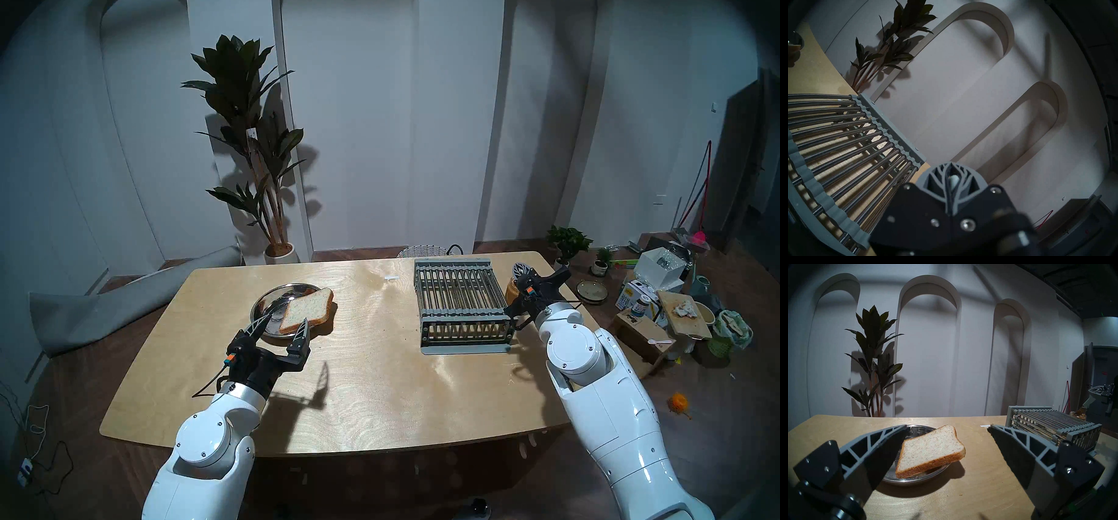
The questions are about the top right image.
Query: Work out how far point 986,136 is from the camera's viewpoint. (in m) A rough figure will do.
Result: Depth: 1.8 metres.
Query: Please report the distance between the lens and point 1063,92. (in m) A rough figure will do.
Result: Approximately 1.5 metres.
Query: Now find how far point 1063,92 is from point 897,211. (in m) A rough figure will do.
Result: It's about 2.2 metres.
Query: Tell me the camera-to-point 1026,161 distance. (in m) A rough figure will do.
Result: 1.7 metres.
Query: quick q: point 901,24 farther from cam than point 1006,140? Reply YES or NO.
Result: NO
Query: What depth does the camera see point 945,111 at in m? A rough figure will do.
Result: The camera is 1.5 metres from point 945,111.
